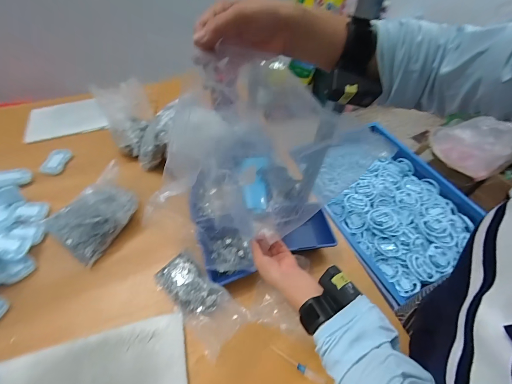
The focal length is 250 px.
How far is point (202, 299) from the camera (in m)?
0.459
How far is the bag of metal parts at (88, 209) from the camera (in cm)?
58.9
